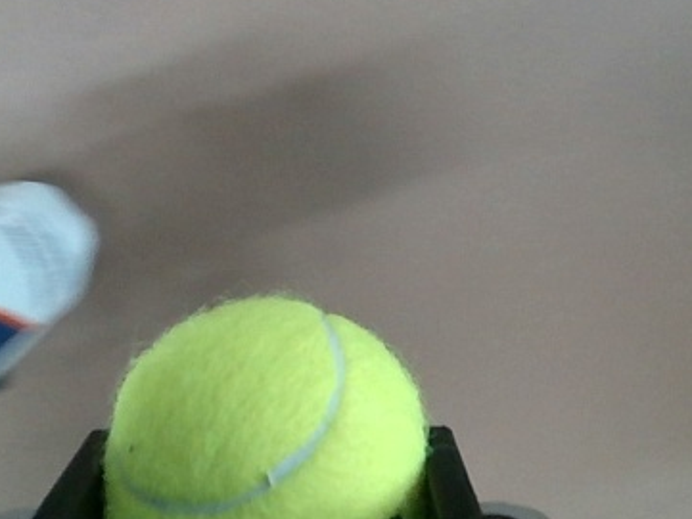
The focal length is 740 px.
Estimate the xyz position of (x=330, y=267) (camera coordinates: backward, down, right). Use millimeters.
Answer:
(-449, 4, -10)

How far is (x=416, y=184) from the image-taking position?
1.391ft

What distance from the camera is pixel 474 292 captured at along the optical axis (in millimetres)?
449

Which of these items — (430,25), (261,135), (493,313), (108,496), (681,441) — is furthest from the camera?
(681,441)

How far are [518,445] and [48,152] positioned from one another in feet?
1.131

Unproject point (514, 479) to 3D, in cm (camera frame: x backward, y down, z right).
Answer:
(-50.3, 14.3, 11.0)

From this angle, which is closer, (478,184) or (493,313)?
(478,184)

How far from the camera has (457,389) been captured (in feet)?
1.566

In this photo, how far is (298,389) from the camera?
131mm

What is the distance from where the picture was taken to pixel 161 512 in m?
0.125

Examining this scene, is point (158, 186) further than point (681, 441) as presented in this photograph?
No

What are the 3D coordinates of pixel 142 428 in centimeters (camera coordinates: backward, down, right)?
(-13.3, 3.0, -3.6)

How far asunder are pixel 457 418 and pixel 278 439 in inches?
14.80

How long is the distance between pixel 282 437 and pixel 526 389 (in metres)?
0.372

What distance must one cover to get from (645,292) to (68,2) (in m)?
0.368

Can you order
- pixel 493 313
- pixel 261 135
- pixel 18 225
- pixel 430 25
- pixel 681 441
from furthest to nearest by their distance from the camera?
pixel 681 441
pixel 493 313
pixel 261 135
pixel 430 25
pixel 18 225

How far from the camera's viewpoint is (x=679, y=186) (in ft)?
1.361

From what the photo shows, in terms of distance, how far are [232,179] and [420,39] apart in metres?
0.134

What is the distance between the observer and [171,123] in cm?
41.8

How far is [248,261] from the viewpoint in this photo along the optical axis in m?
0.451

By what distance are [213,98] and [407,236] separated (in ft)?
0.450

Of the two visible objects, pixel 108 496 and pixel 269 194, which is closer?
pixel 108 496

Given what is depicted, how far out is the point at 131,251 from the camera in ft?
1.488
